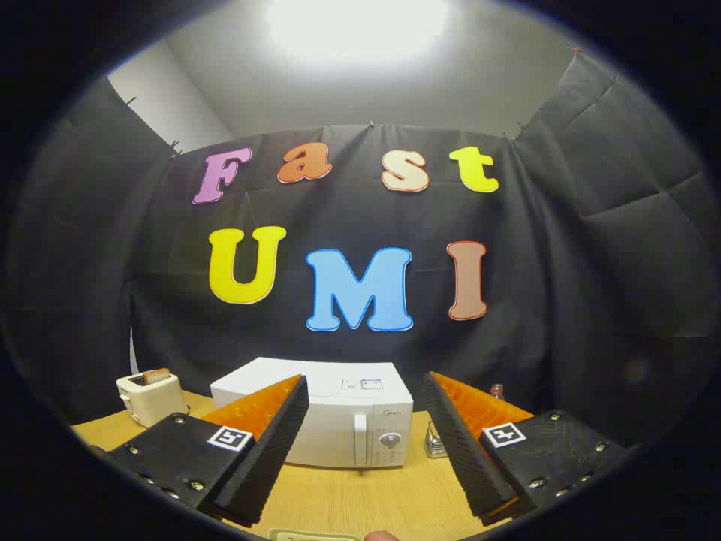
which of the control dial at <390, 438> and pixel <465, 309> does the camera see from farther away pixel <465, 309>
